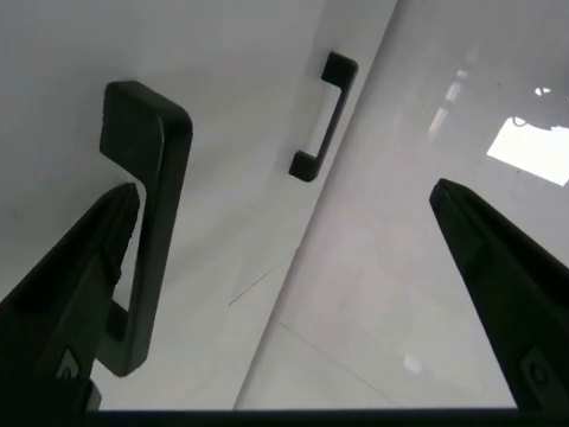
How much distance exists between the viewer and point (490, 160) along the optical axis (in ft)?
1.447

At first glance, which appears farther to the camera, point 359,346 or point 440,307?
point 359,346

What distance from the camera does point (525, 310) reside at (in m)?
0.090

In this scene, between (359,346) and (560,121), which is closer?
(560,121)

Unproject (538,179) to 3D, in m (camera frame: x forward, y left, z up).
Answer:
(0.428, -0.266, 0.035)

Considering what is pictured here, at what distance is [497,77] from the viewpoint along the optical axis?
0.413 meters

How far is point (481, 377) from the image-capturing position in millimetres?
525

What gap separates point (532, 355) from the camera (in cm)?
8.8

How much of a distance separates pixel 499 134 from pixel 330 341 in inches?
14.42

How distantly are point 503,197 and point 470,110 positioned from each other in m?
0.103

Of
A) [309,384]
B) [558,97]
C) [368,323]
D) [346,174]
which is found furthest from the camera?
[309,384]

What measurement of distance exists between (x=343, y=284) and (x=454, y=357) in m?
0.173

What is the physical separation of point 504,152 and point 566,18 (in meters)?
0.129

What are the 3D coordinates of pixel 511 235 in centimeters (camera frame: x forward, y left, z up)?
(10.4, -5.8, -0.6)

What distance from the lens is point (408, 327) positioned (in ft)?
1.795

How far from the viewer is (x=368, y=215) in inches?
20.49

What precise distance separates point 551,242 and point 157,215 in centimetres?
46.2

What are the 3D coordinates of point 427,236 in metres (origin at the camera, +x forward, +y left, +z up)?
(0.495, -0.175, -0.029)

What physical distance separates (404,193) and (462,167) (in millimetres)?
71

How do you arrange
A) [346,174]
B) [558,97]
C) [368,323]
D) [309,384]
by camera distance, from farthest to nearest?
[309,384], [368,323], [346,174], [558,97]

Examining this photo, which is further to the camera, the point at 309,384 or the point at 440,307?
the point at 309,384

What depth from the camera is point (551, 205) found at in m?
0.431

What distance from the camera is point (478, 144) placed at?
440 mm
